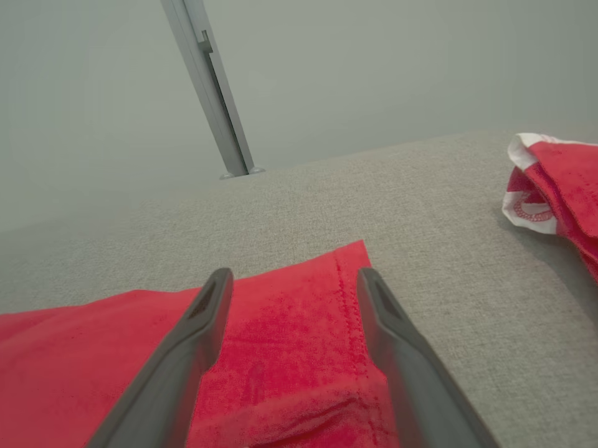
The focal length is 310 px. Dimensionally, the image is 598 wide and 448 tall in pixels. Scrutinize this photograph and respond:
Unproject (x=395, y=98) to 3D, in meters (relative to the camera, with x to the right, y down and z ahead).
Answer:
(0.181, -0.237, 0.605)

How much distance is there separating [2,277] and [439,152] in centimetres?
43.2

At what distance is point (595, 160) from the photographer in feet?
0.521

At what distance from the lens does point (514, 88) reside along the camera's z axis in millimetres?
592

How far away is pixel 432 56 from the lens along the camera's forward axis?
565 mm

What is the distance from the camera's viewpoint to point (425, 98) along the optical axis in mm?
605

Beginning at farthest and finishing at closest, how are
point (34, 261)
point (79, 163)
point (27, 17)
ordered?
1. point (79, 163)
2. point (27, 17)
3. point (34, 261)

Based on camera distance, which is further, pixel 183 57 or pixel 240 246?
pixel 183 57

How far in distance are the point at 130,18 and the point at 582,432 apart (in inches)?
28.34

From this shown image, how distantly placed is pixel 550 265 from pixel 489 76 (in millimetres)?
549

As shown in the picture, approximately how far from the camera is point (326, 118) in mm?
627

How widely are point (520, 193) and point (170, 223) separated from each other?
0.270 meters

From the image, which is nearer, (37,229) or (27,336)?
(27,336)

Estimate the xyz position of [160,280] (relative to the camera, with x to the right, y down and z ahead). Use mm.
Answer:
(-98, 40, 210)

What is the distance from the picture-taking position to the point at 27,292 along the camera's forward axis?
0.232 meters

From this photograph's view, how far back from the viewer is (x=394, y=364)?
0.072m

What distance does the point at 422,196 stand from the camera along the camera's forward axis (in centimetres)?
24.0

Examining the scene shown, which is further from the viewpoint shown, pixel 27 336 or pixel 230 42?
pixel 230 42

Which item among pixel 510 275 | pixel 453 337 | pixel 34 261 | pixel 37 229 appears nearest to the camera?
pixel 453 337

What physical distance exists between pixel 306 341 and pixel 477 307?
8.7 centimetres

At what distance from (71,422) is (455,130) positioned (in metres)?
0.715

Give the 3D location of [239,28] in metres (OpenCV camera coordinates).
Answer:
(-0.102, -0.332, 0.542)

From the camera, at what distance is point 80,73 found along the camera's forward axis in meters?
0.578
